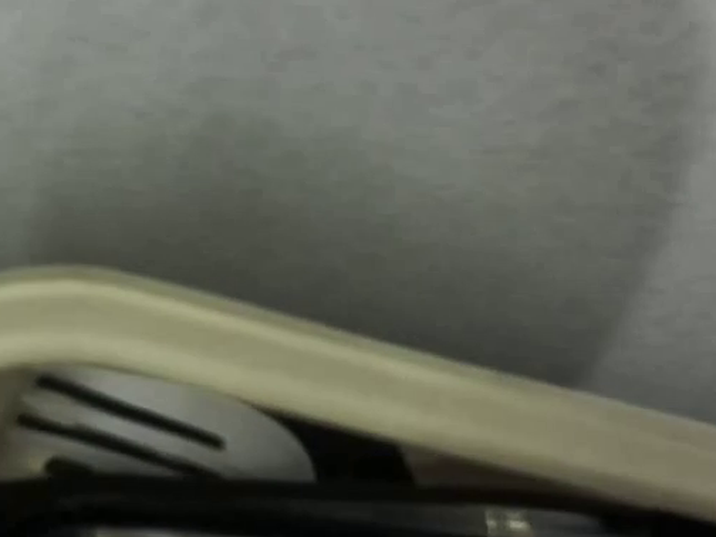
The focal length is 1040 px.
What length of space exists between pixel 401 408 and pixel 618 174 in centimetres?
5.5

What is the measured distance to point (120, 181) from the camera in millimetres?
139

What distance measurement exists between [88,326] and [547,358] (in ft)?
0.274

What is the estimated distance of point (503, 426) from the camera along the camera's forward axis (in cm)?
12.4

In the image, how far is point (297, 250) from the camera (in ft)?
0.497

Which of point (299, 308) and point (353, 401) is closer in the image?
point (353, 401)

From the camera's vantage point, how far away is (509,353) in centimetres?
17.0

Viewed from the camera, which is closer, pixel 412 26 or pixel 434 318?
pixel 412 26

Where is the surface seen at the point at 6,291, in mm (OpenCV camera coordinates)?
(-40, 2, 115)

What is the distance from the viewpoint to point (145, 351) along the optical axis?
11.5 cm

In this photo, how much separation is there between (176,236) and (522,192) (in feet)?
0.161

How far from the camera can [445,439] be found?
0.123 meters

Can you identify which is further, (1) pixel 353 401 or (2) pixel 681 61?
(2) pixel 681 61

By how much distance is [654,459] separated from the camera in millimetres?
130

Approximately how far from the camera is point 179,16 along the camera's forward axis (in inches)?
5.11

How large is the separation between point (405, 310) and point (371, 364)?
42mm

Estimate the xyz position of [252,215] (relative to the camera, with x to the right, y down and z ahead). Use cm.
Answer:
(-1.5, -0.7, 14.7)
